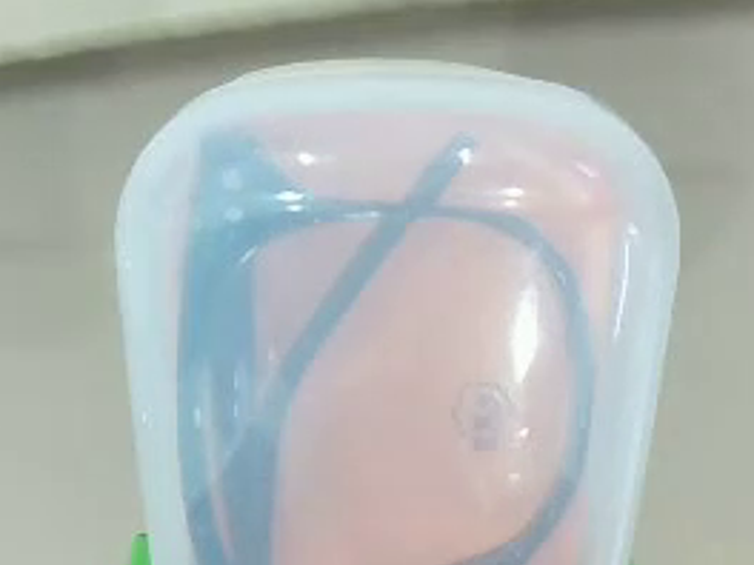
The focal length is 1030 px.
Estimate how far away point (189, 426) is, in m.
0.11
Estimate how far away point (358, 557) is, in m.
0.11
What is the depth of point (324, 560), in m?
0.11
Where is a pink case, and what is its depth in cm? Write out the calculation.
Position in the image: (392, 346)
Opposite edges: (144, 510), (635, 510)
Span in the image = 635 - 144 = 491 px
True span ≈ 5.6 cm
Depth = focal length · true span / span in the image = 1030 · 5.6 / 491 = 11.7 cm
